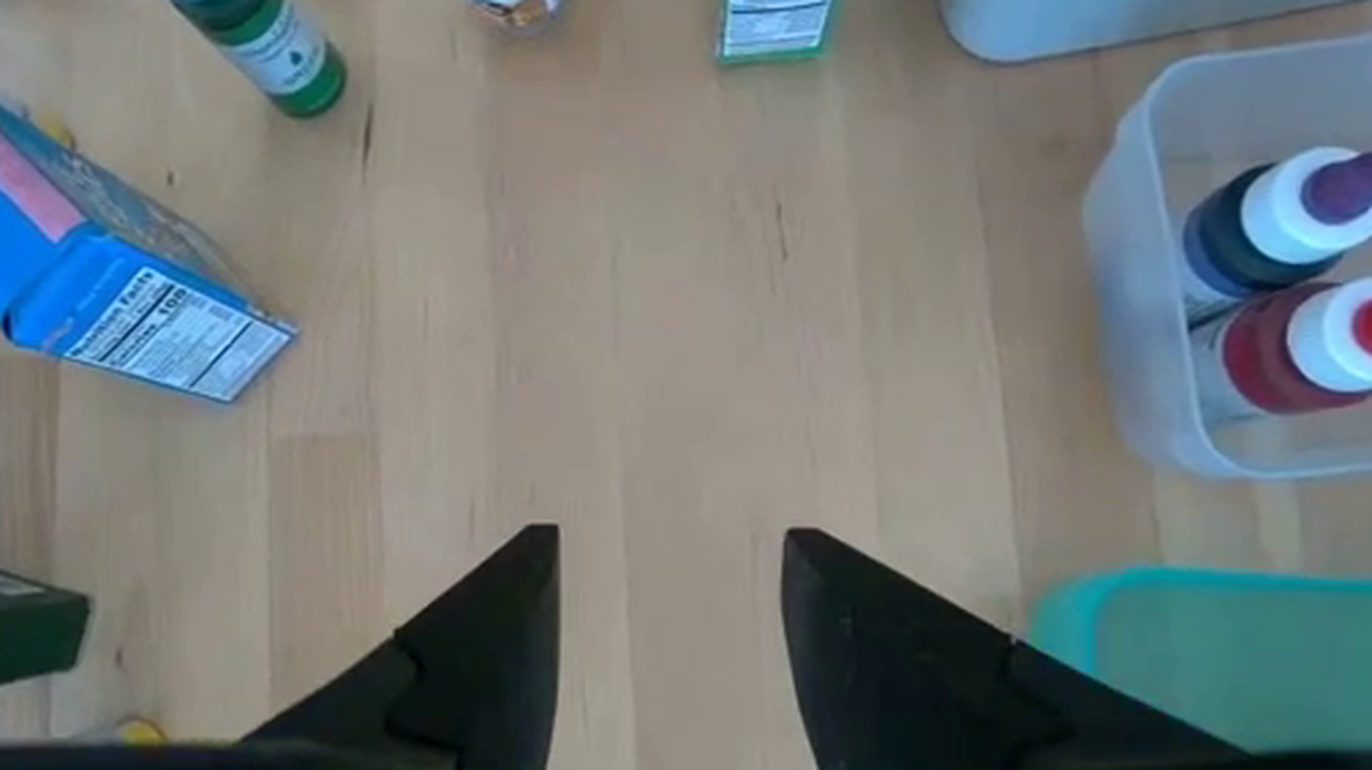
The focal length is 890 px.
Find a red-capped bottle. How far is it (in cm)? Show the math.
Position in the image: (1299, 355)
Endpoints: (1327, 284), (1342, 406)
Span in pixels = sqrt((1342 - 1327)^2 + (406 - 284)^2) = 123 px
Actual span ≈ 3.2 cm
Distance = focal length * actual span / span in pixels = 890 * 3.2 / 123 = 23.2 cm
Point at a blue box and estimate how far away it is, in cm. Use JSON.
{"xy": [96, 276], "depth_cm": 24.7}
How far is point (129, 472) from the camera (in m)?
0.36
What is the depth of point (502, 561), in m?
0.09
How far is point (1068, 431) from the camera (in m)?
0.32
